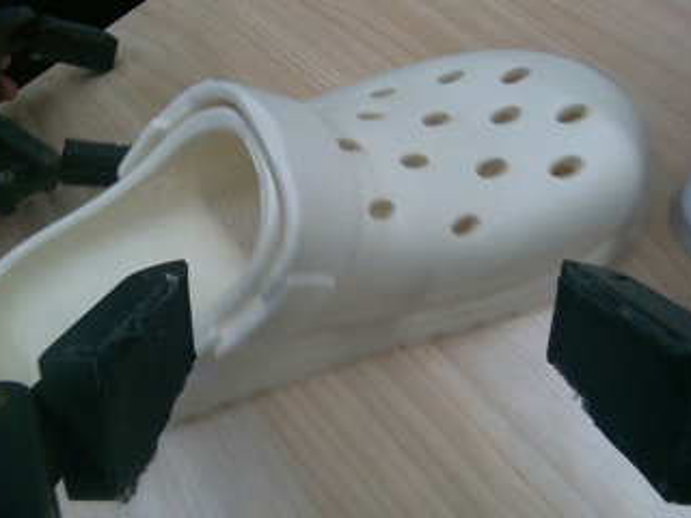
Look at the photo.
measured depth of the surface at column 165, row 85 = 28.6 centimeters
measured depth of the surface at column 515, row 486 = 16.8 centimeters
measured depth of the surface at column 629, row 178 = 16.9 centimeters
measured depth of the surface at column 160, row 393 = 7.9 centimeters
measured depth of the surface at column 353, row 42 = 26.7 centimeters
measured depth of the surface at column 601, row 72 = 23.1 centimeters
